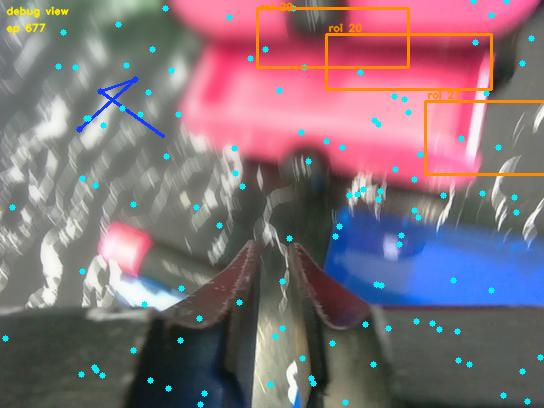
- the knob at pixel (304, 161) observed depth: 199 mm
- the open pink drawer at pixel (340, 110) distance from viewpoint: 226 mm
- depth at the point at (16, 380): 29 mm
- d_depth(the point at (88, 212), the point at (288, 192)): 37 mm
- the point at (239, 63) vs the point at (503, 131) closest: The point at (503, 131)
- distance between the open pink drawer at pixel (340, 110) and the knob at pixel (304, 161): 55 mm
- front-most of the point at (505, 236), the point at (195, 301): The point at (195, 301)
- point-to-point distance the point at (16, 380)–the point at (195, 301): 54 mm
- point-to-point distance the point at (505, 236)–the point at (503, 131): 69 mm
